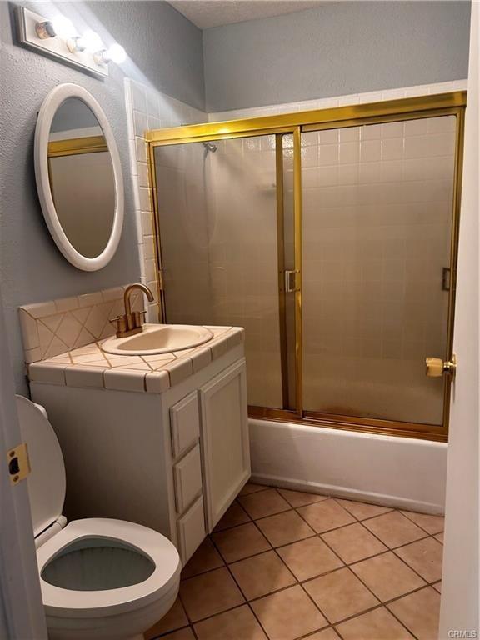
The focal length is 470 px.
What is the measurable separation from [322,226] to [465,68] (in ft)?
3.71

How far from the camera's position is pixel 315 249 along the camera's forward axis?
2373 mm

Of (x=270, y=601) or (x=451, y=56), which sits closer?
(x=270, y=601)

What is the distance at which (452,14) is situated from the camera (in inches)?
95.5

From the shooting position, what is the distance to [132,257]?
2.25 metres

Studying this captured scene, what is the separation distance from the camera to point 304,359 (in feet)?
7.93

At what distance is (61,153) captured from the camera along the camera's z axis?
1.77 m

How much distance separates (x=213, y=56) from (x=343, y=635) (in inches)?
118

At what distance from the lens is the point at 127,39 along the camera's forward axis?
2.22 metres

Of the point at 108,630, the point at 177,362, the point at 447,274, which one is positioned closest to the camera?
the point at 108,630

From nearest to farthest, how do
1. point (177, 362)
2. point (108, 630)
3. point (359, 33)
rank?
point (108, 630) < point (177, 362) < point (359, 33)

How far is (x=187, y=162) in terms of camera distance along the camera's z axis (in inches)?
95.7

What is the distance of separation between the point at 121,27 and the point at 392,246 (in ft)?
5.34

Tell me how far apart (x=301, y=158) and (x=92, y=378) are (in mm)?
1386

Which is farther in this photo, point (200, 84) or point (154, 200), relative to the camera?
point (200, 84)

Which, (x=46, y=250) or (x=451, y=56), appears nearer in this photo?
(x=46, y=250)

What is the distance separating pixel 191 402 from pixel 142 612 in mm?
646

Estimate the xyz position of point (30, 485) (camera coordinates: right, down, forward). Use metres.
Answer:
(-0.63, 0.50, 1.43)

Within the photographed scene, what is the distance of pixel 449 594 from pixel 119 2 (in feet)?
8.29

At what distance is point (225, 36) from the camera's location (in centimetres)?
284

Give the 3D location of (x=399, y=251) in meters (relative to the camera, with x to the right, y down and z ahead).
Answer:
(0.78, -0.34, 2.32)

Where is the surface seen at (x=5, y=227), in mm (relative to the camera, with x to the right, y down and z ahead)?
(-777, -308, 1569)

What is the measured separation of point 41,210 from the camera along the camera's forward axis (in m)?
1.71
